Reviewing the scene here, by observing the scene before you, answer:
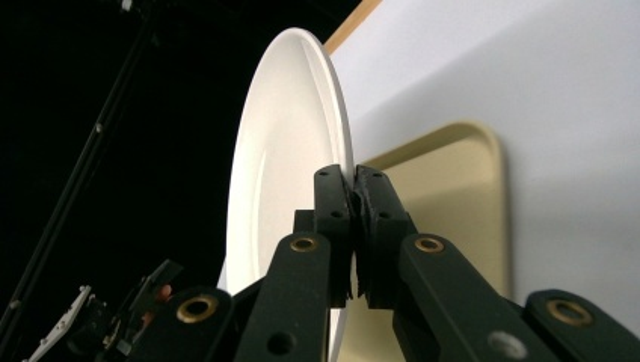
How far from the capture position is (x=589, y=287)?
5.22 inches

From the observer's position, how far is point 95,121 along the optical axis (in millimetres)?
1235

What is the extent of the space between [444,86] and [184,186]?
49.53 inches

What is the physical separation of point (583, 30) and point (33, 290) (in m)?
1.523

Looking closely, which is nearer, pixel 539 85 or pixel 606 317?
pixel 606 317

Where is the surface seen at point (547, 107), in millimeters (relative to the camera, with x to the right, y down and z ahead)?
(122, -39, 174)

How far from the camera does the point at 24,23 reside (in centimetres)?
115.9

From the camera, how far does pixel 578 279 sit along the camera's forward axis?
0.137 meters

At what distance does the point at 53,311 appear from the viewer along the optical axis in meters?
1.131

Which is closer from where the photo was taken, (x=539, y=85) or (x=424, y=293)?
(x=424, y=293)

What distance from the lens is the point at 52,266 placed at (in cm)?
113.7

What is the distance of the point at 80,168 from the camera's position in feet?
3.910

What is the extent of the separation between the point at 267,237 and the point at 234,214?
0.046m

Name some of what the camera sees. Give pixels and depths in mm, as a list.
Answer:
- plate [292,151]: 208 mm

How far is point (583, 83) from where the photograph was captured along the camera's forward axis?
16.1 cm

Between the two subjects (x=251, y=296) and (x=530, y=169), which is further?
(x=530, y=169)

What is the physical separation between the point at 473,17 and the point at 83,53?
1.451 metres

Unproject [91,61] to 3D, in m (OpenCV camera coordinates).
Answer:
(-0.868, -0.456, 1.239)
